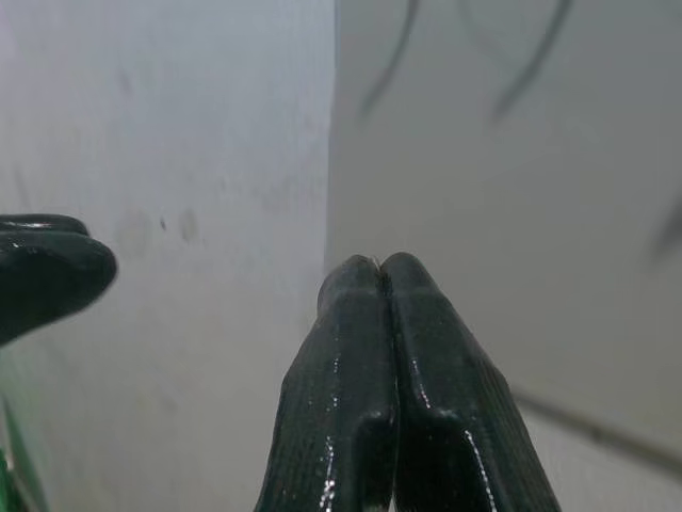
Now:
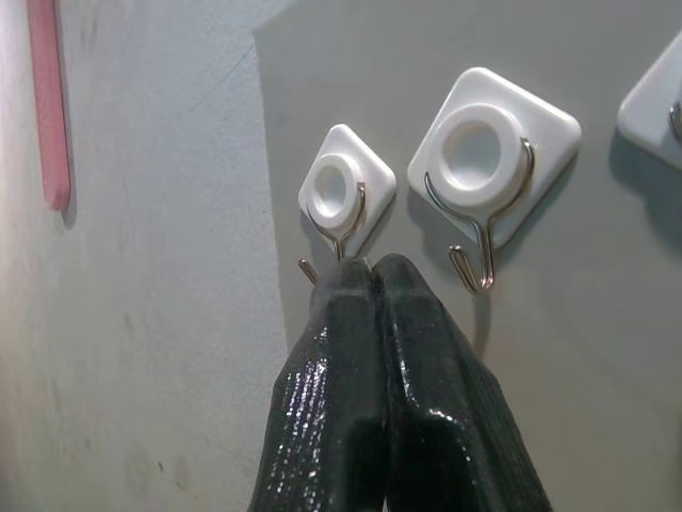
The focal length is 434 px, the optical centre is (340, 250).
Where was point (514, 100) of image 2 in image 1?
out of view
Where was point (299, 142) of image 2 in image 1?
out of view
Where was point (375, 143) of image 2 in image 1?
out of view
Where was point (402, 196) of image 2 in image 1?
out of view
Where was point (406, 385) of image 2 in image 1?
on the gripper
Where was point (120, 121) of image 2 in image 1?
out of view
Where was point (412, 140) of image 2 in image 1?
out of view
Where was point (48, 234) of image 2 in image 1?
out of view
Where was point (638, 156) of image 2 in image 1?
out of view
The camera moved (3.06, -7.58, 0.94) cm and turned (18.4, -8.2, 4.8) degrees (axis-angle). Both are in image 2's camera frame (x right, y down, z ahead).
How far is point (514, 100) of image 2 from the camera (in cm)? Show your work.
In image 1: out of view, so can't triangulate
Depth by eye: about 11.5 cm
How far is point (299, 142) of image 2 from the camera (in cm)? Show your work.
In image 1: out of view, so can't triangulate
Depth by eye: about 19.3 cm
